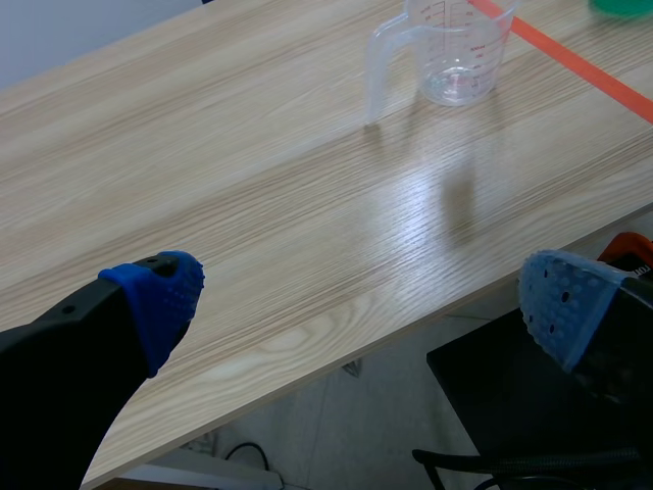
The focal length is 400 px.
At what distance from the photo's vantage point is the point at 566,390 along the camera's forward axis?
1.441 ft

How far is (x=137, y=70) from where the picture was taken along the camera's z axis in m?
0.538

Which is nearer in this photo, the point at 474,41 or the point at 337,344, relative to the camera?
the point at 337,344

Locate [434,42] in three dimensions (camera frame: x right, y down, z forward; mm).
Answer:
(85, -170, 322)

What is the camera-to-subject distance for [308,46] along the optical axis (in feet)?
1.601

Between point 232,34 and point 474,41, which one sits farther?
point 232,34

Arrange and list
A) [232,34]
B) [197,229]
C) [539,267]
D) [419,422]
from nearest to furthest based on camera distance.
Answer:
[539,267] → [197,229] → [232,34] → [419,422]

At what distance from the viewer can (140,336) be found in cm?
8.8

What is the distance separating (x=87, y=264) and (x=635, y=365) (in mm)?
403

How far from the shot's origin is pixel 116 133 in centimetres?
46.9

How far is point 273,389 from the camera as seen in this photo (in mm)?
270

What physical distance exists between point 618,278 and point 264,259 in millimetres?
274

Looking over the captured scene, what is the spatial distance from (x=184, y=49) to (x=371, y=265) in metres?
0.439

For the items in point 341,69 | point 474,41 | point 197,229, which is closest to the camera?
point 474,41

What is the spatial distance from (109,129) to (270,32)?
0.785 feet

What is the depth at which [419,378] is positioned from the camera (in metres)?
0.969

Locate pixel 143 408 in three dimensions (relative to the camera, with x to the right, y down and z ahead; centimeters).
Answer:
(-13.1, 11.0, 28.0)

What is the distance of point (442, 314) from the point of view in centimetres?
28.3

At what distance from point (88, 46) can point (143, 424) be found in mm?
746

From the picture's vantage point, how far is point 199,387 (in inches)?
11.07

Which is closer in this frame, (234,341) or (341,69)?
(234,341)

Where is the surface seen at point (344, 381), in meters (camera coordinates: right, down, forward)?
(0.037, 0.321, 1.001)

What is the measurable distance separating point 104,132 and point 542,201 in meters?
0.476
